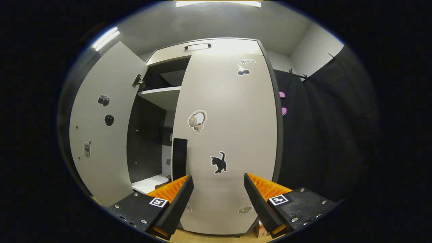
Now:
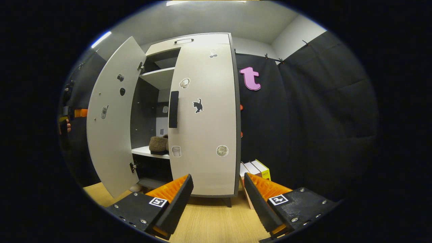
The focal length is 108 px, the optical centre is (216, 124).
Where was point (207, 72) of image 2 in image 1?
[236, 100]
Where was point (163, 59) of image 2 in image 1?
[170, 71]
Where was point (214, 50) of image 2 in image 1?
[243, 62]
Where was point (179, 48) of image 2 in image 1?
[191, 56]
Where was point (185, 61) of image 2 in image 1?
[199, 75]
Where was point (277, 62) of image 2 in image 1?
[302, 80]
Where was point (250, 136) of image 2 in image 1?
hidden
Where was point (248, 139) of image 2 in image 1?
hidden
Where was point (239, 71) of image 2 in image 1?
hidden
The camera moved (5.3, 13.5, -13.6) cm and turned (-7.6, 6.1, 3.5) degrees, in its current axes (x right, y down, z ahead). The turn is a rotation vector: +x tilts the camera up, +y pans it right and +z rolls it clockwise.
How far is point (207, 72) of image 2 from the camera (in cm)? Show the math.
Match in image 1: (236, 100)
Lens distortion: too large to triangulate
Depth by eye ≈ 37.9 cm
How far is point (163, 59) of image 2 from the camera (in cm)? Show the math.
Match in image 1: (170, 71)
Lens distortion: too large to triangulate
Depth by eye ≈ 48.4 cm
